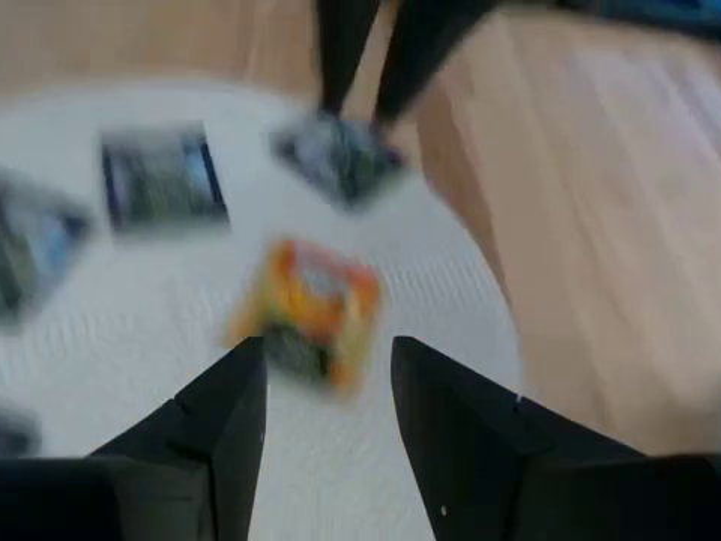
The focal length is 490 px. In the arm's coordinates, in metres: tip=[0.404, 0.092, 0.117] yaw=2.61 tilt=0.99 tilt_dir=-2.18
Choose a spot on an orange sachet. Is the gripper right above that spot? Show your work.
Orange sachet: pixel (313, 307)
Spot straight below the gripper: (284, 480)
Offset right in the image ≈ 0.014 m
Offset up in the image ≈ 0.085 m
Image right, in the arm's axes = (cos(yaw), sin(yaw)) = (cos(2.61), sin(2.61)) = (-0.862, 0.507)
Image up, in the arm's axes = (-sin(yaw), cos(yaw)) = (-0.507, -0.862)
Move = offset right * image right + offset up * image up = 0.014 * (-0.862, 0.507) + 0.085 * (-0.507, -0.862) = (-0.055, -0.066) m
New position = tip + move = (0.404, 0.092) + (-0.055, -0.066) = (0.349, 0.026) m
Length of the move = sqrt((-0.055)^2 + (-0.066)^2) = 0.086 m
Lined up (within 0.02 m)? 0.086 >= 0.02, so no
